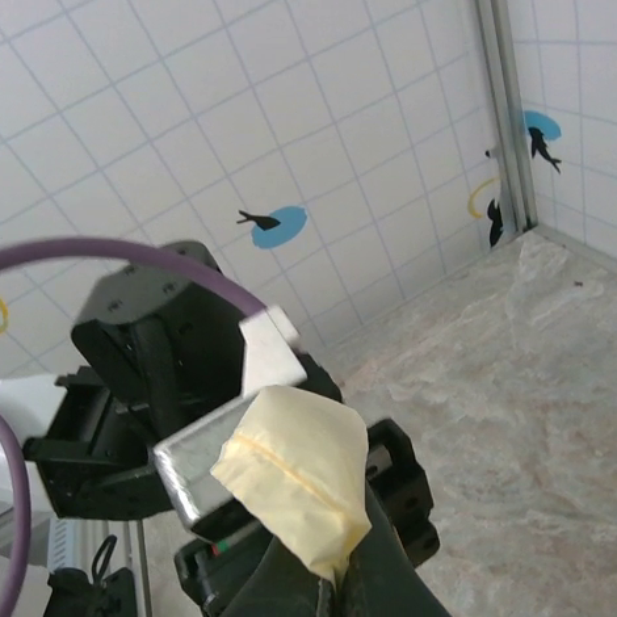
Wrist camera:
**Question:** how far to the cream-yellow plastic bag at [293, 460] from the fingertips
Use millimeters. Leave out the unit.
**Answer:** 23

